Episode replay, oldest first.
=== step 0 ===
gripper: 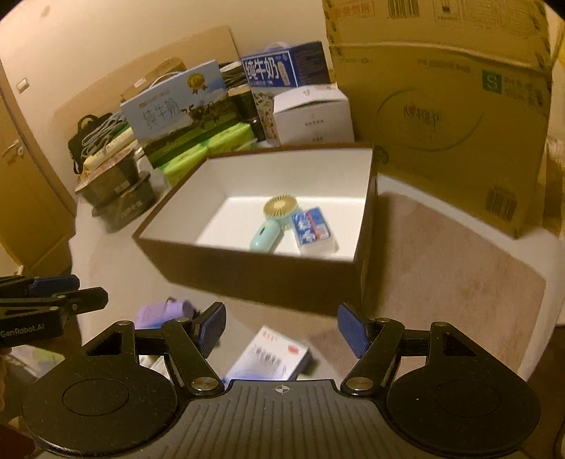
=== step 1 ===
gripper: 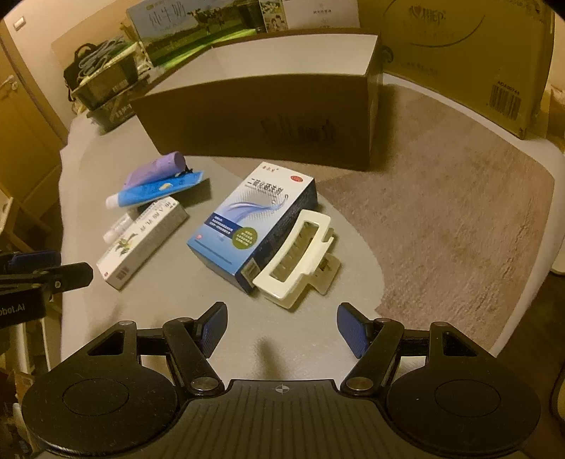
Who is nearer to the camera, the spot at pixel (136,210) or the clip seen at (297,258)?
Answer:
the clip seen at (297,258)
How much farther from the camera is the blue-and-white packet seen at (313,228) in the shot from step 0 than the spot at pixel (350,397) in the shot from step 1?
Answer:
34.7 cm
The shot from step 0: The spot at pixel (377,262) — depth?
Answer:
36.8 cm
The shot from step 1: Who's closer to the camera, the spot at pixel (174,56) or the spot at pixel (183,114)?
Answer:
the spot at pixel (183,114)
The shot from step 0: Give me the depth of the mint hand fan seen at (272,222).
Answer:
44.0 cm
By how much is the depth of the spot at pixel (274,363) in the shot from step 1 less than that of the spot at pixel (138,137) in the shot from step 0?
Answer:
35.5 cm
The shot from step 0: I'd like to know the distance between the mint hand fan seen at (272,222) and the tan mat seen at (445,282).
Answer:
28.7 cm
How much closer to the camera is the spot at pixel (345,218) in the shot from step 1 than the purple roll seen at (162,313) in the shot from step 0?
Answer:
8.6 cm
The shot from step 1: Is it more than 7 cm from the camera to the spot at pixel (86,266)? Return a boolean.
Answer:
true
